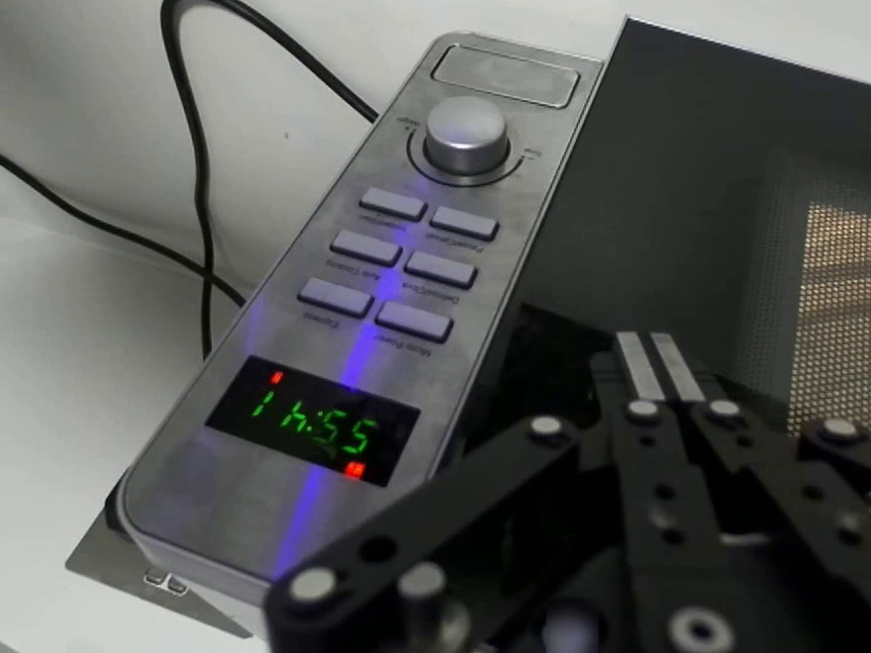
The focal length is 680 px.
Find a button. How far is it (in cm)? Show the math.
Position in the image: (366, 247)
Edge pixels: (335, 239), (396, 257)
Span in pixels = sqrt((396 - 335)**2 + (257 - 239)**2) = 64 px
Physical span ~ 2.2 cm
Depth = focal length * physical span / span in pixels = 680 * 2.2 / 64 = 23.4 cm
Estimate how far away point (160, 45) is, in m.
0.40
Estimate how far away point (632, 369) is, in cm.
14.4
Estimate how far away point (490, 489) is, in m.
0.10
